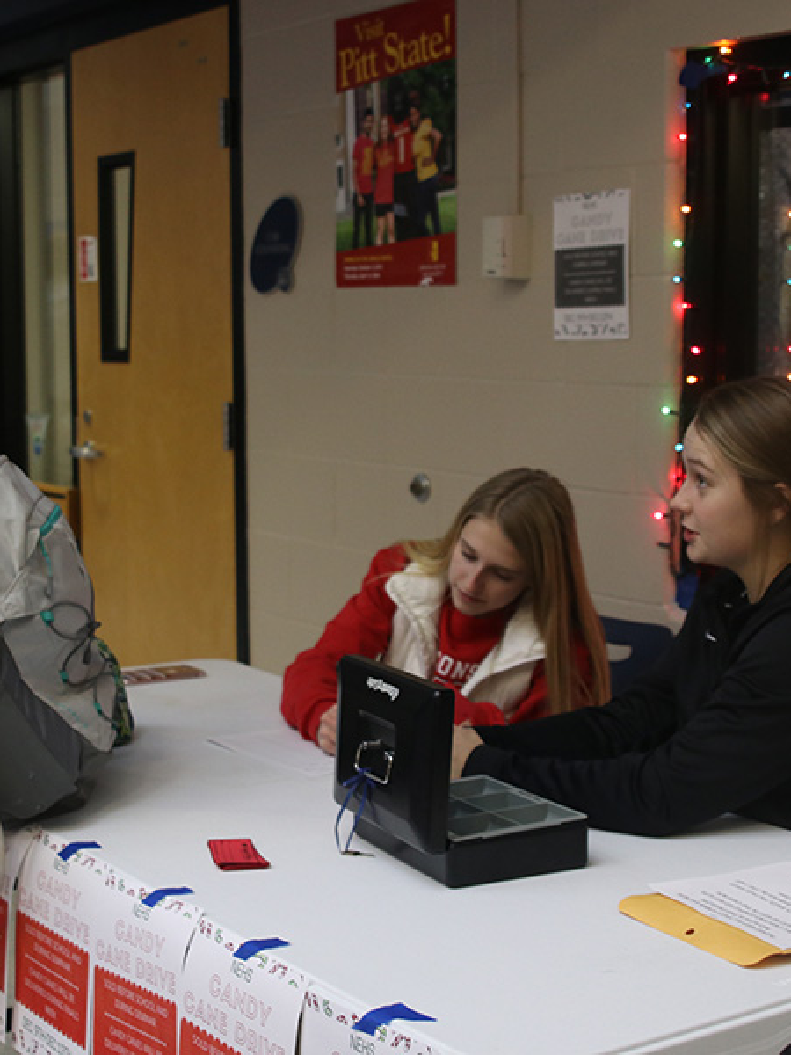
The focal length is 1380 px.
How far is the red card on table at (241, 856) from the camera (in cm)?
155.7
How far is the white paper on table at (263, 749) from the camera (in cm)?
203.9
